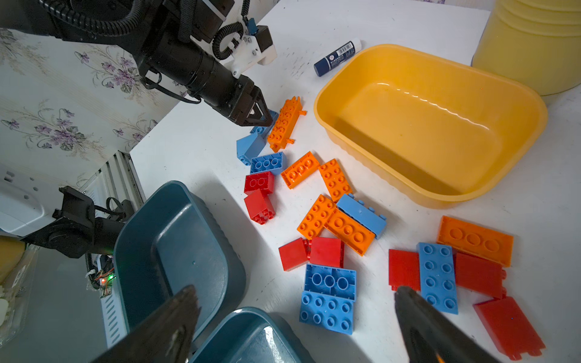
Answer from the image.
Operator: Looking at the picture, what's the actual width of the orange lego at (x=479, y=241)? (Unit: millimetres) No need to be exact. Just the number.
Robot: 32
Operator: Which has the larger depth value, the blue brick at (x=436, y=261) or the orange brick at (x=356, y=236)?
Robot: orange brick
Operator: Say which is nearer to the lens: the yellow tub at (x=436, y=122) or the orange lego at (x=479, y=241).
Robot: orange lego
